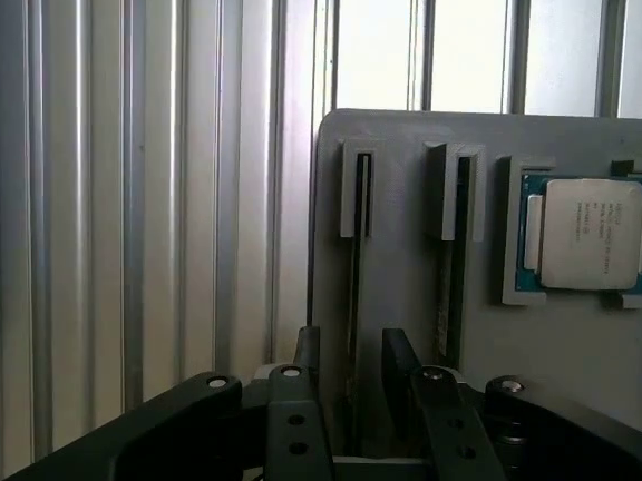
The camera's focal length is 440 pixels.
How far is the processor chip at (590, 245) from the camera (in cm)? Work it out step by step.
Actual span: about 4.2 cm
Endpoints: (588, 290), (594, 180)
Span in pixels = sqrt((594 - 588)^2 + (290 - 180)^2) = 110 px
Distance from the camera = focal length * actual span / span in pixels = 440 * 4.2 / 110 = 16.8 cm
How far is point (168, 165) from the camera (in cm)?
18.5
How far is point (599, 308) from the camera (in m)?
0.180
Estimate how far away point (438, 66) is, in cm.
18.2
